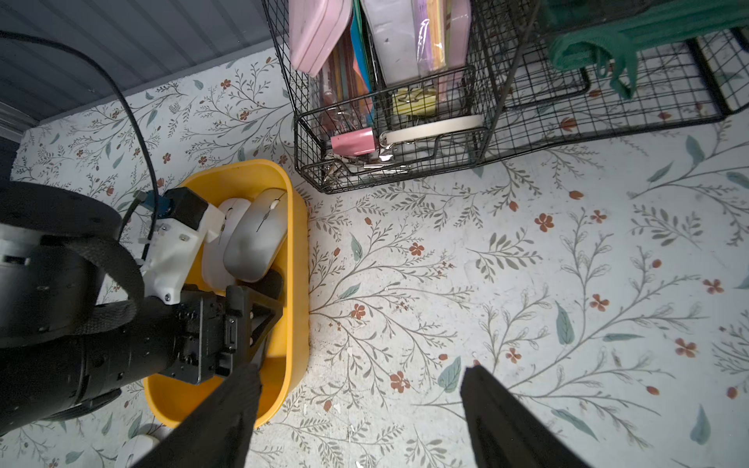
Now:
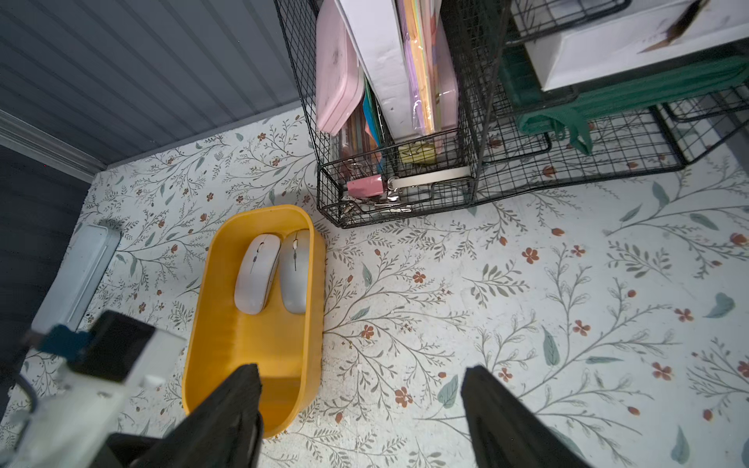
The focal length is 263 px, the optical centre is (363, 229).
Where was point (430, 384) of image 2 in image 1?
[430, 367]
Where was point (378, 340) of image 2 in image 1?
[370, 320]
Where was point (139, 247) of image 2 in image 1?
hidden
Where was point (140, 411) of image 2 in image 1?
[102, 406]
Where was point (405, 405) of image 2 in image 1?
[402, 390]
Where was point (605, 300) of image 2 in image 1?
[627, 271]
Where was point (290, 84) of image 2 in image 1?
[259, 18]
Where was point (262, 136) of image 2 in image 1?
[227, 83]
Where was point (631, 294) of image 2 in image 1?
[656, 264]
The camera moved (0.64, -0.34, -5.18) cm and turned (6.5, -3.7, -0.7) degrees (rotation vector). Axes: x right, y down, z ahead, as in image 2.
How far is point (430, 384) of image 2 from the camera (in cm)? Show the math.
Same point in image 1: (430, 367)
Lens distortion: small, but non-square pixels can throw off triangulation
Depth ≈ 29.3 cm
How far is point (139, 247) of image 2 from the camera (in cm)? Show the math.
Same point in image 1: hidden, so can't triangulate
Depth ≈ 52.9 cm
